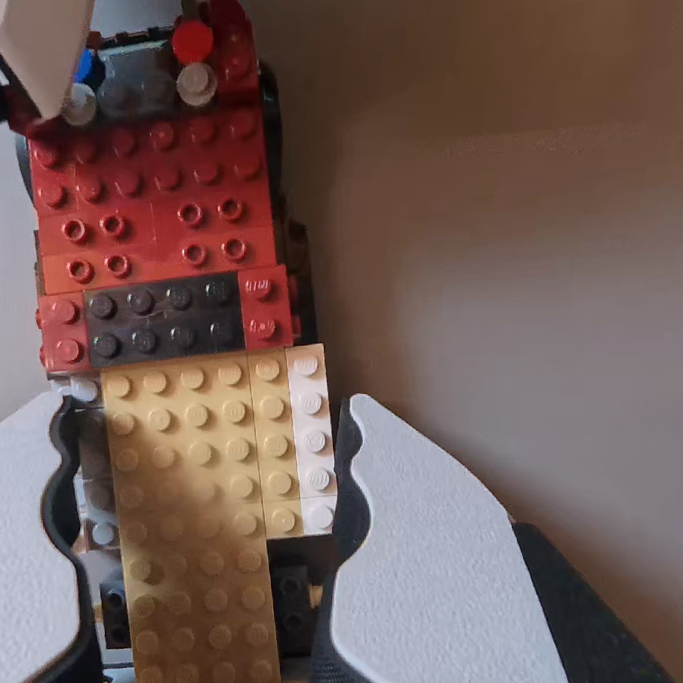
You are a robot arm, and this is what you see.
What's the length of the vector from the long brick model at [175, 344] to the point at [552, 624], in centimetres? Round it. Number only. Answer: 8
Please tell me whether the long brick model at [175, 344] or the point at [13, 343] is farther from the camera. Answer: point at [13, 343]
Is the point at [309, 329] in excess of 6 centimetres from the lens? Answer: Yes.
What's the depth of the point at [62, 123] in this frame, in centimetres? Round it. Number only. Answer: 12
What's the camera depth reading for the point at [240, 362], in centimetres? Round it. Number only. Answer: 13
Check: the point at [223, 626] nearer than 6 centimetres to camera? Answer: No.
